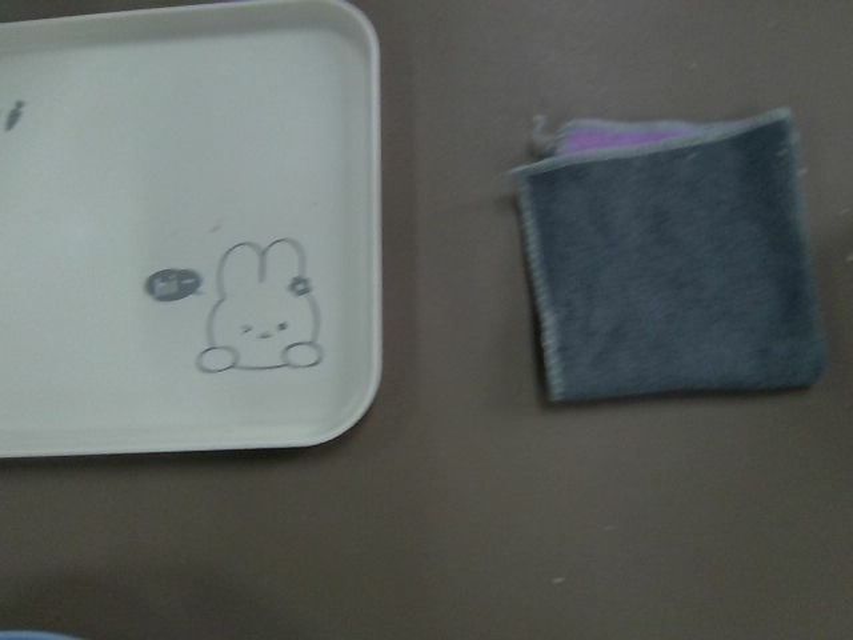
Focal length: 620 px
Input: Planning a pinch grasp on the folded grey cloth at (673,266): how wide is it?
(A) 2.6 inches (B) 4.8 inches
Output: (B) 4.8 inches
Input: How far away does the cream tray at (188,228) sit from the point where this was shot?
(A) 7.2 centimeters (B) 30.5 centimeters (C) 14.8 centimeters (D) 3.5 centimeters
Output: (B) 30.5 centimeters
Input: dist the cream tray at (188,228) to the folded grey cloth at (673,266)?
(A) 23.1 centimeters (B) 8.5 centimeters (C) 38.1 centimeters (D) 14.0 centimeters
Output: (A) 23.1 centimeters
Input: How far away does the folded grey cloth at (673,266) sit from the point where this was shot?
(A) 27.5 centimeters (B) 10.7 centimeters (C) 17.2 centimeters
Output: (A) 27.5 centimeters
